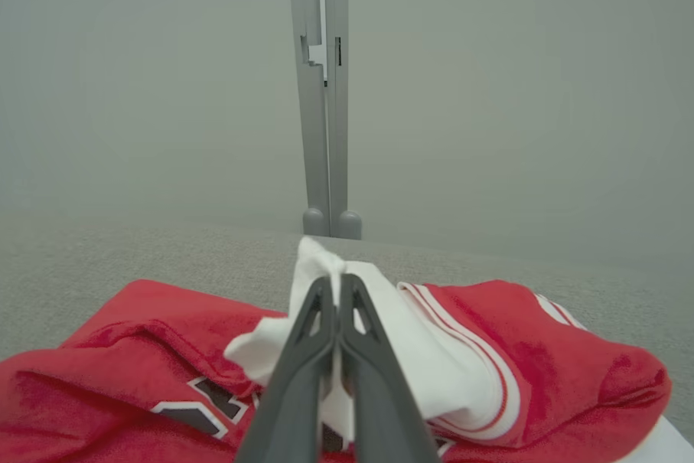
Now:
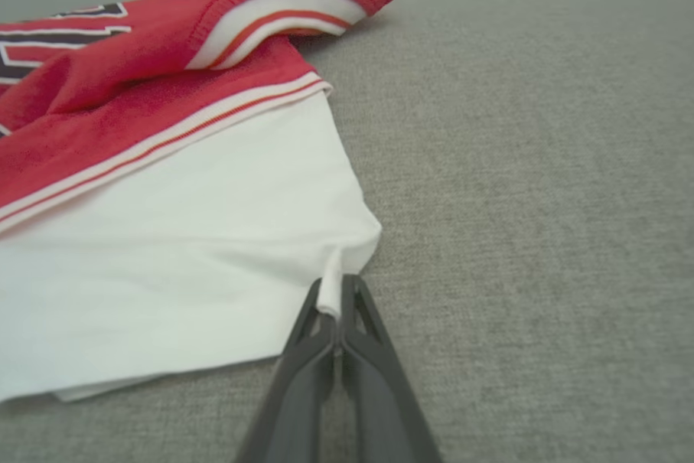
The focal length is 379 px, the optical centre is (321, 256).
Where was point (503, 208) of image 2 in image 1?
out of view
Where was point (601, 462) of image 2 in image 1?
out of view
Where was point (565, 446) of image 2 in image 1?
out of view
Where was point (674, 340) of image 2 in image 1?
out of view
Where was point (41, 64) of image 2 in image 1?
hidden
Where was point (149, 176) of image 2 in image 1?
out of view
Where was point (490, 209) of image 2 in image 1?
out of view
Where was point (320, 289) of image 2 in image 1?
moved
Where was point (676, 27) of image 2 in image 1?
out of view
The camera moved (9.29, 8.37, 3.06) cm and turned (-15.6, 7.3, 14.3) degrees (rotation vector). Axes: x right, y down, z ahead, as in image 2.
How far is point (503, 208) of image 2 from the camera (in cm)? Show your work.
Match in image 1: out of view, so can't triangulate
Estimated depth ≈ 11.8 cm
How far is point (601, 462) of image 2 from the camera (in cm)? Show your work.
Match in image 1: out of view, so can't triangulate
Estimated depth ≈ 7.7 cm
